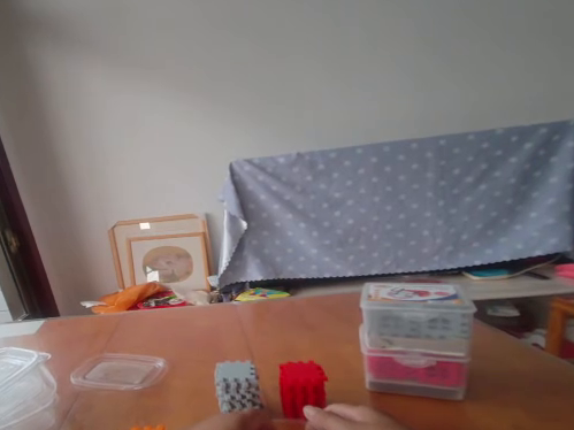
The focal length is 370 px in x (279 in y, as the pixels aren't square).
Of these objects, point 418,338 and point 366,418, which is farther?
point 418,338

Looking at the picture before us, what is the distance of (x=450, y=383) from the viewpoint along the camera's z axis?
525 mm

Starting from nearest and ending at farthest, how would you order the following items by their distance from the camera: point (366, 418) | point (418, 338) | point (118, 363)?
point (366, 418) → point (418, 338) → point (118, 363)

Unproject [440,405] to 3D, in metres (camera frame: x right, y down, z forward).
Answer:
(0.202, 0.344, 0.528)

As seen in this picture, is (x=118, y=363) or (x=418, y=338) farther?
(x=118, y=363)

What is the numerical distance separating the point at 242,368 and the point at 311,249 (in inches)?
46.97

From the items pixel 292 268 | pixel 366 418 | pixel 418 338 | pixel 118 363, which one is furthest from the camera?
pixel 292 268

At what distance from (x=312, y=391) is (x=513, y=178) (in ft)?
5.342

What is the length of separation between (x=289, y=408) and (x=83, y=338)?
508 millimetres

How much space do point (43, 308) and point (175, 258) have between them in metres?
0.734

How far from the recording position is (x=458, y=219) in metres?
1.804

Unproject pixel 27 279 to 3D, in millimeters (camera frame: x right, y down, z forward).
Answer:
(-1172, 375, 1406)

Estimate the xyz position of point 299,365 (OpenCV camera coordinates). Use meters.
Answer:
(0.019, 0.269, 0.487)

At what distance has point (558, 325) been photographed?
5.435 feet

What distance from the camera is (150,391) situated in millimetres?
507

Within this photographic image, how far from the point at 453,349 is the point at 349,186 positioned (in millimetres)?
1192

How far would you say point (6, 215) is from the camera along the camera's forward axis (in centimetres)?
134.5

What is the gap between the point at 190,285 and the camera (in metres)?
1.667

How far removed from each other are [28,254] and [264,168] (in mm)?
1161

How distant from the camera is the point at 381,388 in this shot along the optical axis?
0.540 meters

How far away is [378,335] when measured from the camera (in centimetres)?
51.9

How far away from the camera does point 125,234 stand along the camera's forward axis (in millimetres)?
1691
